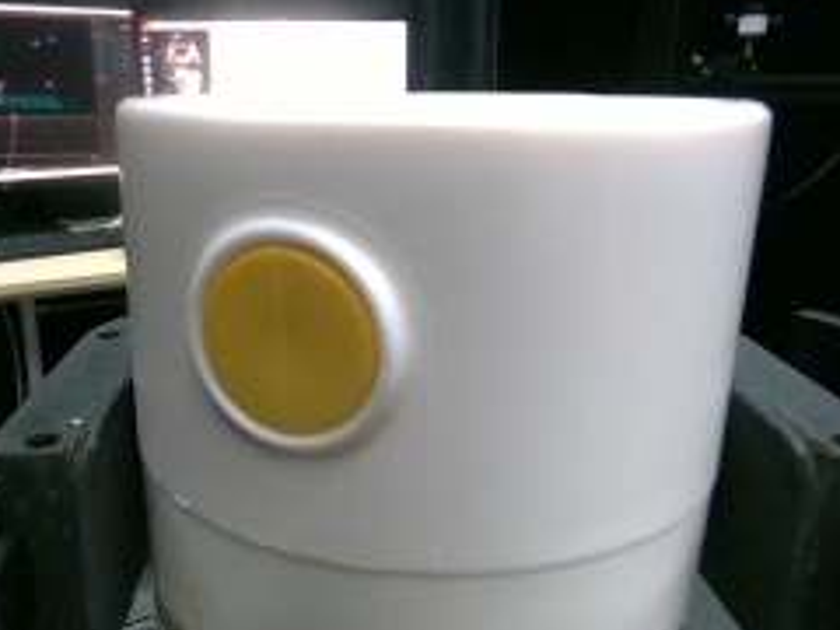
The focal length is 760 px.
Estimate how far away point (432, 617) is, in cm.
6.3
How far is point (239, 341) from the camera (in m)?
0.06
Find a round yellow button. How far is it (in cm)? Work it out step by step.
Pixel: (288, 337)
Edges: (246, 250), (335, 429)
Span in pixels = sqrt((335 - 246)^2 + (429 - 250)^2) = 200 px
Physical span ≈ 1.5 cm
Depth = focal length * physical span / span in pixels = 760 * 1.5 / 200 = 5.7 cm
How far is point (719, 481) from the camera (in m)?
0.08
